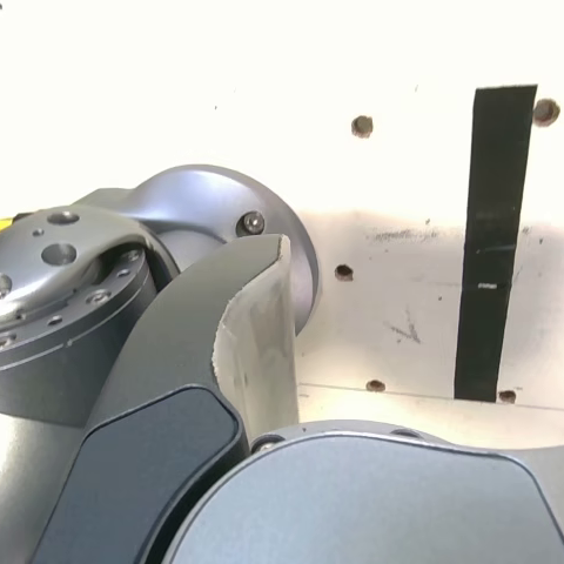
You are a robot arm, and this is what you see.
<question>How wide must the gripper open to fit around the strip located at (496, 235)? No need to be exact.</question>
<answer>It's about 2 centimetres across.</answer>
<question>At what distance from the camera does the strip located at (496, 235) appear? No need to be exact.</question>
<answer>Somewhere near 19 centimetres.</answer>
